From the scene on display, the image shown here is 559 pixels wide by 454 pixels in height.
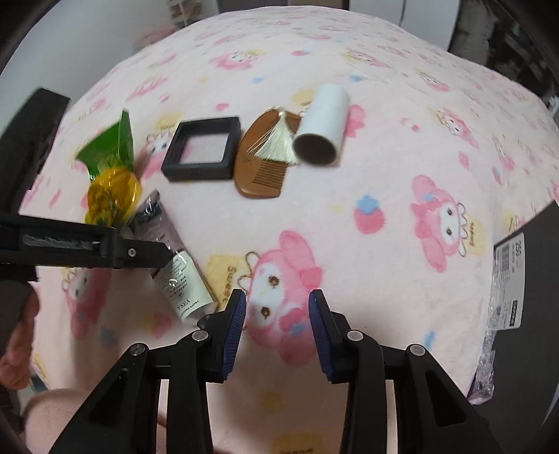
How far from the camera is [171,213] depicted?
0.561ft

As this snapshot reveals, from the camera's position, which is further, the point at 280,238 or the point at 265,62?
the point at 265,62

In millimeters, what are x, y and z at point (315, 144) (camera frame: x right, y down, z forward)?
(34, -82, 171)

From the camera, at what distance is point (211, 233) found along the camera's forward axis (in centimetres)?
16.1

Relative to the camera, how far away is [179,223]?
0.547 ft

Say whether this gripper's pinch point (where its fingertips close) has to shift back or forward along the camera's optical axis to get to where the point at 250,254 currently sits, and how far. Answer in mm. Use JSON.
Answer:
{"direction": "forward", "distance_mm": 24}

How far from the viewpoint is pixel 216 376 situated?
64 mm

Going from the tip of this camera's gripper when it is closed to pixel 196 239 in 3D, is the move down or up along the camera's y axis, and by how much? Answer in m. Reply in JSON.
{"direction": "up", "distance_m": 0.036}

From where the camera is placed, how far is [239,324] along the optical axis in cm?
9.9

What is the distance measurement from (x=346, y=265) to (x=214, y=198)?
118 millimetres

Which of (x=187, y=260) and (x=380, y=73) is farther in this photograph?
(x=380, y=73)

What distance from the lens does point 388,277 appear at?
137 millimetres

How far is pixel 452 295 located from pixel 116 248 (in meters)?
0.230

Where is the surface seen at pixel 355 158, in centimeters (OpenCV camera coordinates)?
(7.2, -7.3, 17.7)

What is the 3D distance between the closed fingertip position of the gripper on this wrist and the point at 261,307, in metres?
0.018

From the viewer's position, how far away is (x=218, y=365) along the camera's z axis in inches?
2.58

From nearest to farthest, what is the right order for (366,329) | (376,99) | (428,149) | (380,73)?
(366,329) → (428,149) → (376,99) → (380,73)

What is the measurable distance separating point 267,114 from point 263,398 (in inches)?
10.13

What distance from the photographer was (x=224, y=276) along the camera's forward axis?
148 millimetres

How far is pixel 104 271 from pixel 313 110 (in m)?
0.247

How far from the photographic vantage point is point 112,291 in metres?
0.146

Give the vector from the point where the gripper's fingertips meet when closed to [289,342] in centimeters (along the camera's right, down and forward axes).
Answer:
(0.7, 3.1, 0.0)

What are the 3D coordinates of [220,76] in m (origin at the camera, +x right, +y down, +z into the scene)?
(-0.082, -0.241, 0.245)

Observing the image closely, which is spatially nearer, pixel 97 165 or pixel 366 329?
pixel 366 329

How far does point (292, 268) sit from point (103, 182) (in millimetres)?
196

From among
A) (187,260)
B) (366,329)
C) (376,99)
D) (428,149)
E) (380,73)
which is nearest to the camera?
(366,329)

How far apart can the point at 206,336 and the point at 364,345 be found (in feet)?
0.201
